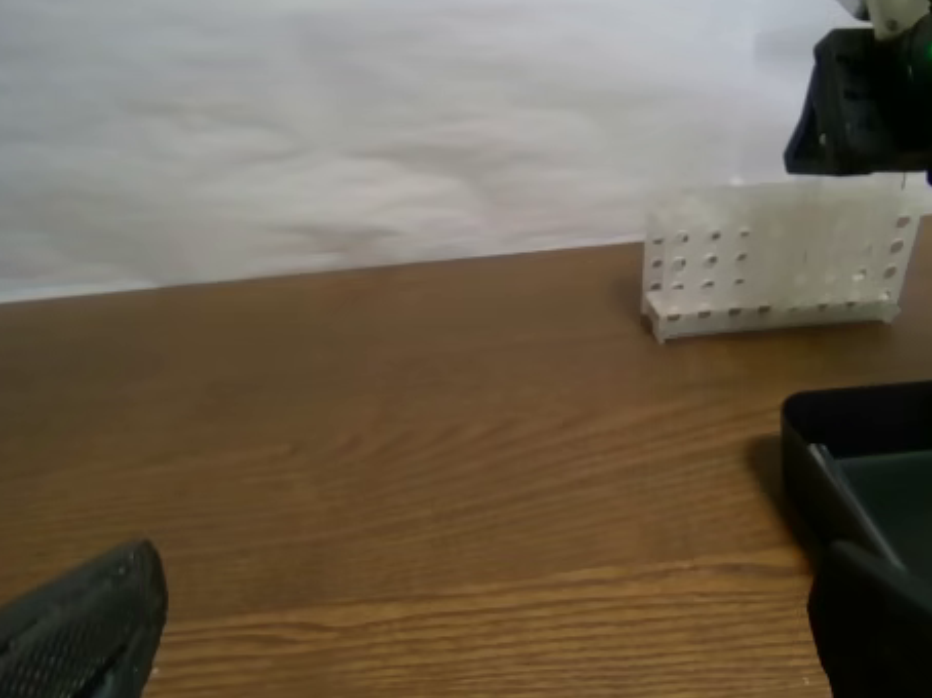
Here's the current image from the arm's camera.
| the black tray at pixel (x=900, y=479) side-to-side offset | right 0.207 metres |
| fingertip plane to the black tray at pixel (x=900, y=479) | 0.222 metres |
